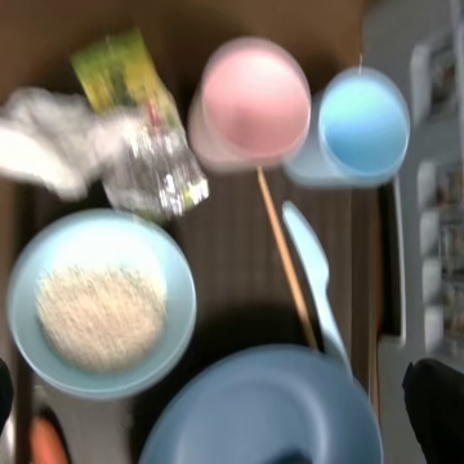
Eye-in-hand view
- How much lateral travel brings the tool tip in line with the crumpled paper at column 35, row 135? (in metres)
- 0.121 meters to the left
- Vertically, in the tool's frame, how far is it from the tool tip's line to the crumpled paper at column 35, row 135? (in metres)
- 0.006 meters up
